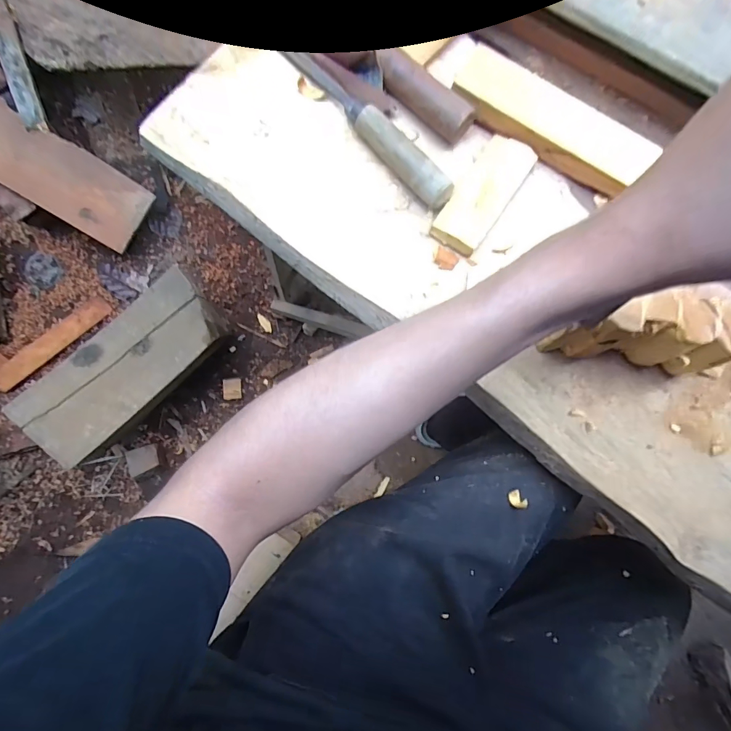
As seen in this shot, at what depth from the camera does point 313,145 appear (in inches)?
18.07

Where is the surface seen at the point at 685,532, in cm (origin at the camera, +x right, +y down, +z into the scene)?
(29.2, 15.9, 41.8)

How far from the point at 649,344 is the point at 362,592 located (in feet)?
1.105

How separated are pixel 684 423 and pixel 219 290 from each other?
93.1 cm

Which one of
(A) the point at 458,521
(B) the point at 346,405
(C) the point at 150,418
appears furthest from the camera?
(C) the point at 150,418

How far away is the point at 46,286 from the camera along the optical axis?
1000mm

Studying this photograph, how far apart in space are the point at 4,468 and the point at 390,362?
109.8cm

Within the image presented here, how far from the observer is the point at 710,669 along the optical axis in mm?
959

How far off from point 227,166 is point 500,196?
266 mm

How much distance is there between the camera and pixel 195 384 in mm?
990

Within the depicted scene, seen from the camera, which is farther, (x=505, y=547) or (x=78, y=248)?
(x=78, y=248)

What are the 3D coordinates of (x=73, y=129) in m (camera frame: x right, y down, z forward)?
(-0.725, -0.570, 1.064)

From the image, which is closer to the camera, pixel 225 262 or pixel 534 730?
pixel 534 730

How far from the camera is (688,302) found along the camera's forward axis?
391mm

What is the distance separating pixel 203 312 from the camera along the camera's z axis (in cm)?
85.6

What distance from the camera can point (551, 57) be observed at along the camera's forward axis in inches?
20.31

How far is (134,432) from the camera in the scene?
0.956 meters

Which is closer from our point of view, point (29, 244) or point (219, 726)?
point (219, 726)

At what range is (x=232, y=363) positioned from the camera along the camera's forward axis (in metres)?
1.030

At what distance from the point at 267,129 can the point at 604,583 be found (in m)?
0.631

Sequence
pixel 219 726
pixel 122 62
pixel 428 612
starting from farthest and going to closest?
pixel 122 62 > pixel 428 612 > pixel 219 726

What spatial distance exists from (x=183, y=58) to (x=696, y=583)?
103.5 cm

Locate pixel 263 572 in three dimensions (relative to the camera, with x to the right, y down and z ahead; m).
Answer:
(-0.122, 0.248, 0.473)
